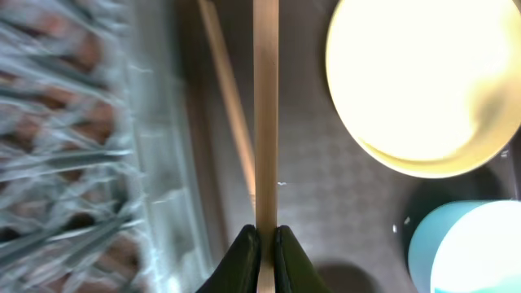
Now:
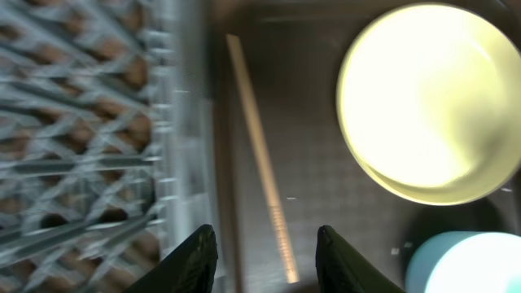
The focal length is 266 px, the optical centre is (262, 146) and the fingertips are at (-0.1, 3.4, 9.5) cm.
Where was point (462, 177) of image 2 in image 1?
[462, 145]
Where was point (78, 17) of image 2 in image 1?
out of view
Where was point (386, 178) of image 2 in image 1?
[383, 154]
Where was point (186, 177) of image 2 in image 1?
[158, 172]
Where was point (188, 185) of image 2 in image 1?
[161, 182]
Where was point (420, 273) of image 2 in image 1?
[424, 249]
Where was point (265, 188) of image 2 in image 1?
[244, 165]
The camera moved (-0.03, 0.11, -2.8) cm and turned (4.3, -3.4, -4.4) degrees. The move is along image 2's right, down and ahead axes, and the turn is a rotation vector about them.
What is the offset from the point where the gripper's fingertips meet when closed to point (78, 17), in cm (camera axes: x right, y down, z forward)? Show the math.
Match in image 1: out of view, so can't triangulate
Estimated depth ≈ 24.0 cm
Right of the camera ≈ -16.9 cm
Down from the camera ≈ -11.9 cm
Offset = (right, down, depth) − fingertips = (-16.9, -11.9, 24.0) − (-0.1, 3.4, 9.5) = (-16.8, -15.3, 14.5) cm
Between the fingers? no
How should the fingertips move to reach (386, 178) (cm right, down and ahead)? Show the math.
Match in image 1: (383, 154)
Lens distortion: small
Without the rotation = (383, 154) rotated by (-4.3, 3.4, 4.4) degrees = (402, 185)
Parallax in x = 402 − 386 = 16 px
Pixels from centre = 402 − 262 = 140 px
Depth = (focal length × move right − pixels from centre × move ahead) / parallax = (266 × (-0.03) − 140 × (-2.8)) / 16 = (-7.98 − (-392)) / 16 = 384.02 / 16 = 24.0 cm
Right of the camera = (x − centre x) × depth / focal length = (386 − 262) × 24.0 / 266 = 11.2 cm
Down from the camera = (y − centre y) × depth / focal length = (178 − 146) × 24.0 / 266 = 2.9 cm
Offset = (right, down, depth) − fingertips = (11.2, 2.9, 24.0) − (-0.1, 3.4, 9.5) = (11.3, -0.5, 14.5) cm
Between the fingers? no
